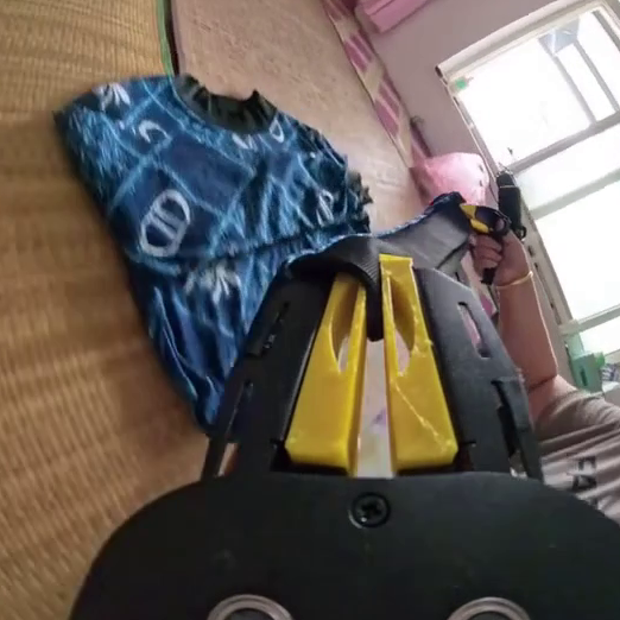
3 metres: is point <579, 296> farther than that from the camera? Nope
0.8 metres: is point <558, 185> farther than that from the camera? Yep
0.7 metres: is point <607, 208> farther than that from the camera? Yep
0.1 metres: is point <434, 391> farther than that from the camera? Nope
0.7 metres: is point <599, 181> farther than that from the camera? Yep
